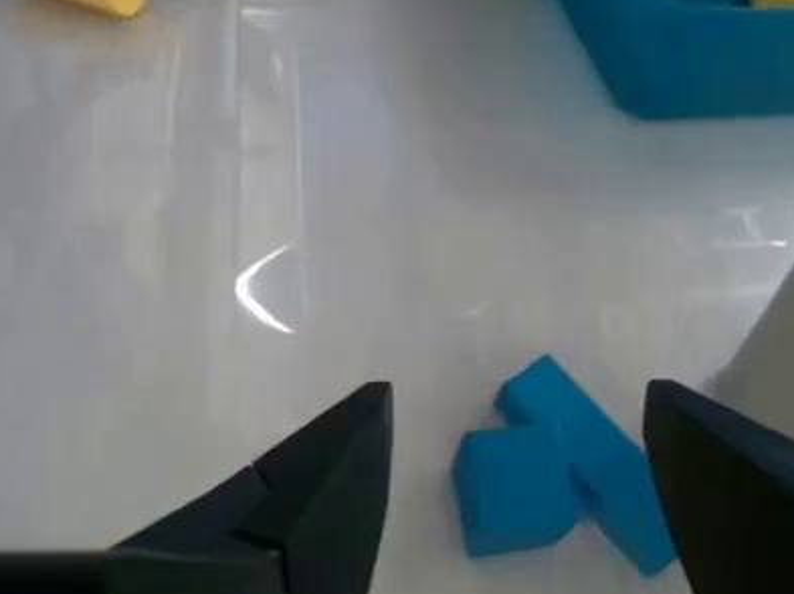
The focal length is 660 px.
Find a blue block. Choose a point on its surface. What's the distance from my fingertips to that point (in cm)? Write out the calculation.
Where the fingertips would meet: at (535, 417), depth ≈ 10.9 cm
Blue block: at (613, 481), depth ≈ 20.3 cm
Forward = object depth − fingertip depth = 20.3 − 10.9 = 9.4 cm
Right of the fingertips ≈ 3.3 cm
Down from the fingertips ≈ 3.6 cm
Total distance = √(forward² + right² + down²) = √(9.4² + 3.3² + 3.6²) = 10.6 cm
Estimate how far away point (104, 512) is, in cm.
19.0
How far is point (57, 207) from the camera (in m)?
0.247
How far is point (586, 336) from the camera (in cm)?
25.2
